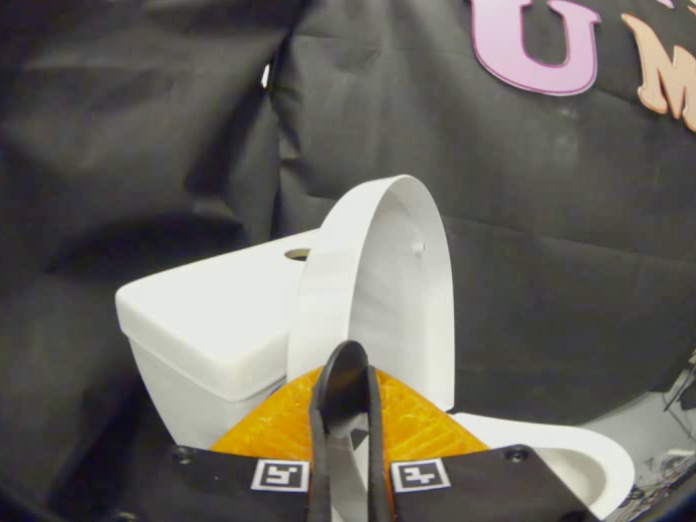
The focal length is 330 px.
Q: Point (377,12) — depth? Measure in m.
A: 0.49 m
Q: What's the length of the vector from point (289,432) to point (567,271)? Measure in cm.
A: 67 cm
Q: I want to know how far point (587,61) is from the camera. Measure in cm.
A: 40 cm
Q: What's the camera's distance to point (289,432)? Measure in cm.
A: 9 cm
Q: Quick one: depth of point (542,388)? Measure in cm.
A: 67 cm
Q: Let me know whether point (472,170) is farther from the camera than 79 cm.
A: No
